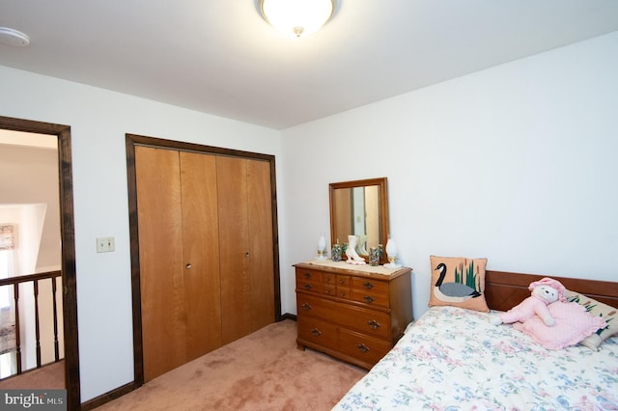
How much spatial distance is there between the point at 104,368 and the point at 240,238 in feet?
5.02

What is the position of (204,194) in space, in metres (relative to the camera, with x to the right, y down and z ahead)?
(-1.05, -0.11, 2.75)

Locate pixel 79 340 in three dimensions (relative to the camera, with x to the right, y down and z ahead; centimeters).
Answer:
(-165, 97, 198)

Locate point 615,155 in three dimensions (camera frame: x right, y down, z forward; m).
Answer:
(1.87, -0.30, 1.67)

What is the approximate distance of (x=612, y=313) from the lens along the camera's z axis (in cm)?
150

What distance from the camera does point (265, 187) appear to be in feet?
11.0

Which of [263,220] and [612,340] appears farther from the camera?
[263,220]

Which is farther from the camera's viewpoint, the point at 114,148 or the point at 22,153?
the point at 22,153

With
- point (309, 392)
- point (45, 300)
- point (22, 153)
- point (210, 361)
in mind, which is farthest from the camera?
point (45, 300)

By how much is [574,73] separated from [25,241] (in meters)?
7.43

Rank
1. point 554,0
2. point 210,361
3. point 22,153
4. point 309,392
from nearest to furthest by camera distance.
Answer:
point 554,0, point 309,392, point 210,361, point 22,153

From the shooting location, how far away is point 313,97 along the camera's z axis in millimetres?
2486

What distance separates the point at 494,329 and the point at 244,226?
241 centimetres

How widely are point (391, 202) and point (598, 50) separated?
1642 mm

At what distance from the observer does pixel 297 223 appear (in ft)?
11.1

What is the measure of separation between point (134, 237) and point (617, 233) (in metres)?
3.38

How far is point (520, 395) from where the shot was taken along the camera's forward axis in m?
1.11

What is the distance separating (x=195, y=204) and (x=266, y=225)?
927 millimetres

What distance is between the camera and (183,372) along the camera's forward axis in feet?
7.89

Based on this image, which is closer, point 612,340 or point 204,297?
point 612,340

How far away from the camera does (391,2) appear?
4.39 feet

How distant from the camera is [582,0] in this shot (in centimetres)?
139

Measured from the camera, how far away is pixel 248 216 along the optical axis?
317 centimetres
